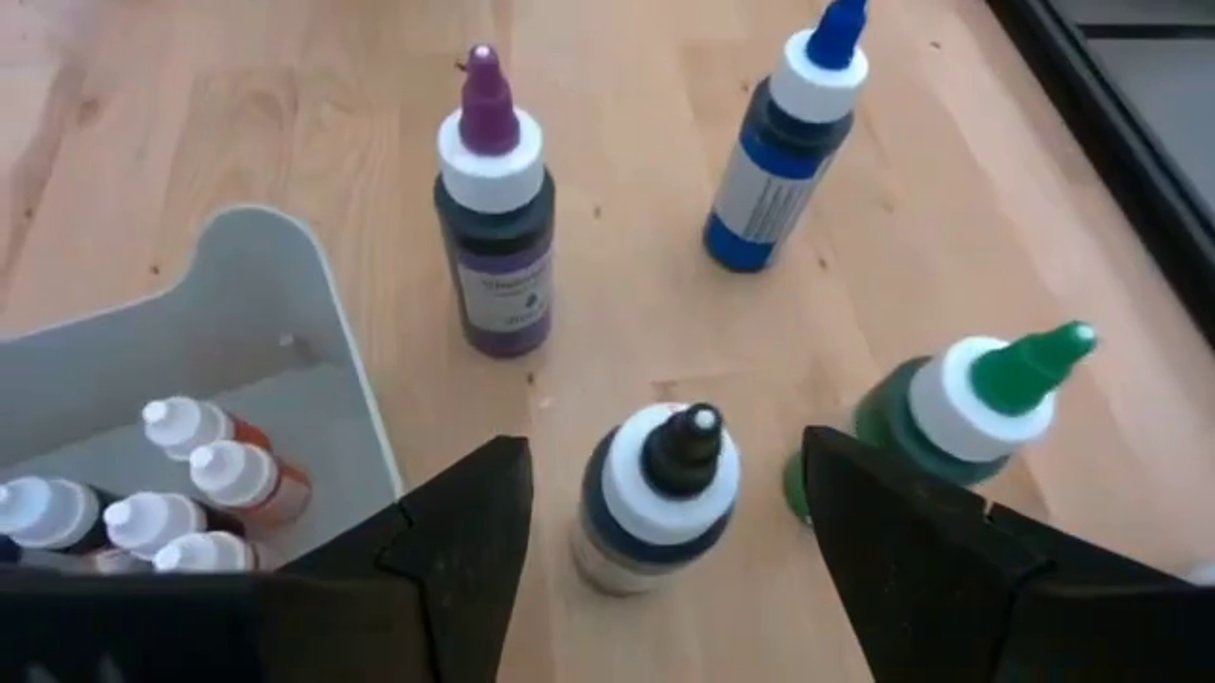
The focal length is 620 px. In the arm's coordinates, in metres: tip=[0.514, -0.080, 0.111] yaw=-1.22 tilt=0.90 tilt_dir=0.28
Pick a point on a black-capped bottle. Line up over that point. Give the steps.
Black-capped bottle: pixel (657, 498)
Spot straight below the gripper: (668, 454)
Offset right in the picture ≈ -0.001 m
Offset up in the picture ≈ -0.005 m
Picture right, in the arm's axes = (cos(yaw), sin(yaw)) = (cos(-1.22), sin(-1.22)) = (0.344, -0.939)
Picture up, in the arm's axes = (-sin(yaw), cos(yaw)) = (0.939, 0.344)
Move = offset right × picture right + offset up × picture up = -0.001 × (0.344, -0.939) + (-0.005) × (0.939, 0.344) = (-0.005, -0.001) m
Goal = tip + move = (0.514, -0.080) + (-0.005, -0.001) = (0.509, -0.081) m
Length of the move = √((-0.005)² + (-0.001)²) = 0.005 m
Lined up to begin with (within 0.02 m)? 0.005 < 0.02, so yes
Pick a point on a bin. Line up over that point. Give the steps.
Bin: pixel (266, 304)
Spot straight below the gripper: (668, 454)
Offset right in the picture ≈ -0.111 m
Offset up in the picture ≈ 0.065 m
Picture right, in the arm's axes = (cos(yaw), sin(yaw)) = (cos(-1.22), sin(-1.22)) = (0.344, -0.939)
Picture up, in the arm's axes = (-sin(yaw), cos(yaw)) = (0.939, 0.344)
Move = offset right × picture right + offset up × picture up = -0.111 × (0.344, -0.939) + 0.065 × (0.939, 0.344) = (0.023, 0.127) m
Goal = tip + move = (0.514, -0.080) + (0.023, 0.127) = (0.537, 0.047) m
Length of the move = √(0.023² + 0.127²) = 0.129 m
Lined up to begin with (within 0.02 m)? 0.129 ≥ 0.02, so no
